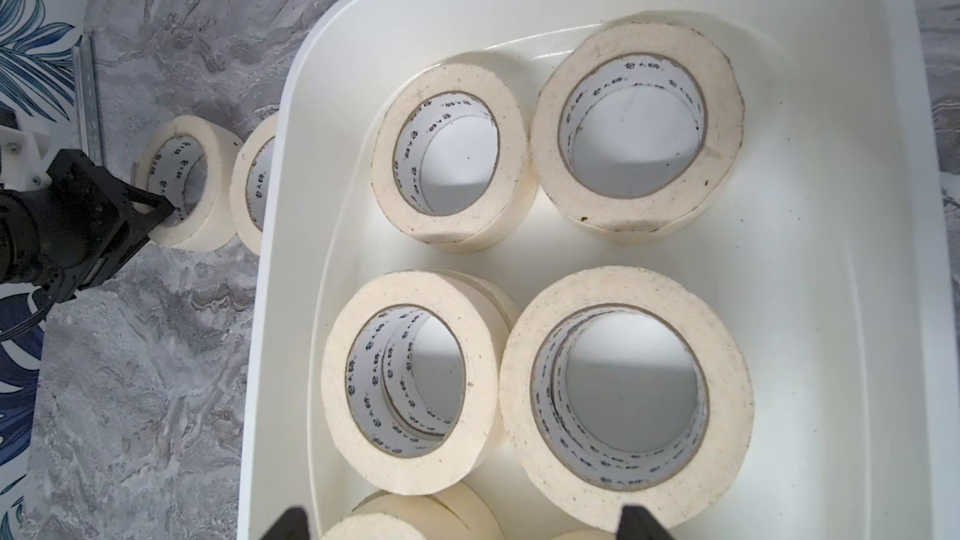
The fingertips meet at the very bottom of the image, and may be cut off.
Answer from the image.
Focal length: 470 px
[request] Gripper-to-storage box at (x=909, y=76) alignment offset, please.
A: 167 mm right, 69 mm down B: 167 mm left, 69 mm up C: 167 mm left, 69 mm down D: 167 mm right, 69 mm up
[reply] D
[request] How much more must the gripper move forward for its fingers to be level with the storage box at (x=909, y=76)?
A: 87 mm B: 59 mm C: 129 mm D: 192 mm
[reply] C
